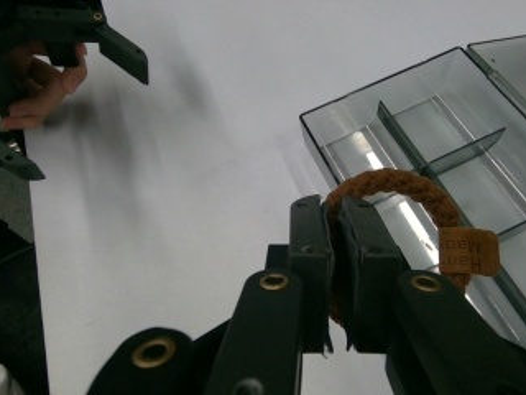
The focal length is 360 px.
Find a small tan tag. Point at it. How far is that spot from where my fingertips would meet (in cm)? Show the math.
Where the fingertips would meet: pixel (320, 218), depth ≈ 11.2 cm
Small tan tag: pixel (469, 250), depth ≈ 8.6 cm
Forward = object depth − fingertip depth = 8.6 − 11.2 = -2.6 cm
Right of the fingertips ≈ 3.4 cm
Down from the fingertips ≈ 0.6 cm
Straight-line distance = √(forward² + right² + down²) = √((-2.6)² + 3.4² + 0.6²) = 4.3 cm
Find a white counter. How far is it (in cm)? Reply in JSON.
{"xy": [191, 204], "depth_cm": 27.2}
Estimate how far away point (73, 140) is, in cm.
31.7
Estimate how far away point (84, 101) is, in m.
0.337
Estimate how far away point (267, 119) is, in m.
0.298
